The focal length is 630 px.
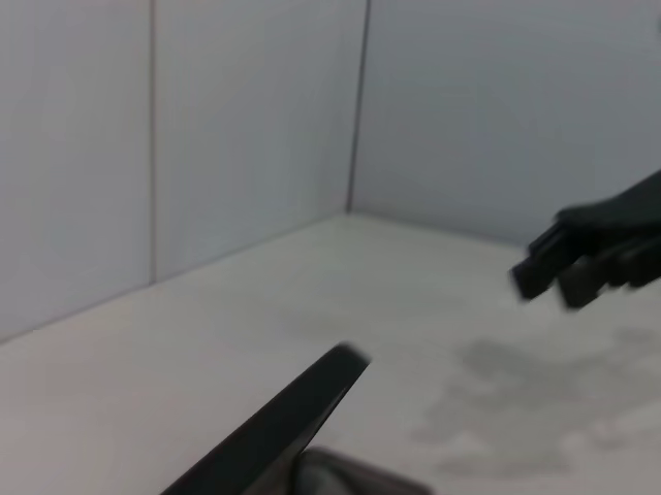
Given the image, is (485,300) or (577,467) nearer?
(577,467)

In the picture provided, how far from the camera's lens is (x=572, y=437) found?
14.54 inches

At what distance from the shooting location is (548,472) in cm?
33.5

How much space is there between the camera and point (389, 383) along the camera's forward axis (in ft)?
1.341

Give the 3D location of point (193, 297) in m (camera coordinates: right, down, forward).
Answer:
(-0.106, 0.038, 0.511)

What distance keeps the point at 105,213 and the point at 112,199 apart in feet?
0.038

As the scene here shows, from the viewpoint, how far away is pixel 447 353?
459 millimetres

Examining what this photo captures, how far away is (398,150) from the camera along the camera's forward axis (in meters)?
0.816

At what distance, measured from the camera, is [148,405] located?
0.358 m

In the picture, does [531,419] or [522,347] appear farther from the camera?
[522,347]

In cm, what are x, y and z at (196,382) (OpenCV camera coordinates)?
(-7.8, 8.1, 38.7)

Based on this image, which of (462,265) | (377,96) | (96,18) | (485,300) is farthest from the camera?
(377,96)

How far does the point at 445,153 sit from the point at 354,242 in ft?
0.607

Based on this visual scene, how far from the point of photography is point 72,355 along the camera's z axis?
40.4 centimetres

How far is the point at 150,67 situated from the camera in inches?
18.36

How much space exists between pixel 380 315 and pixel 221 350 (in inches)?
5.71

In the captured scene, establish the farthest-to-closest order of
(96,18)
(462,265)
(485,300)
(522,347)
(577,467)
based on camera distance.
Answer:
(462,265) → (485,300) → (522,347) → (96,18) → (577,467)

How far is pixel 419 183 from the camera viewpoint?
81.6cm

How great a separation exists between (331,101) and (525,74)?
227 millimetres

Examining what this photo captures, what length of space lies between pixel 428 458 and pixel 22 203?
0.286 metres

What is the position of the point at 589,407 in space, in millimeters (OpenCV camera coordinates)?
(169, 101, 405)

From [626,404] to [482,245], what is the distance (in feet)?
1.154

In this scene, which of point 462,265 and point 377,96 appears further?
point 377,96
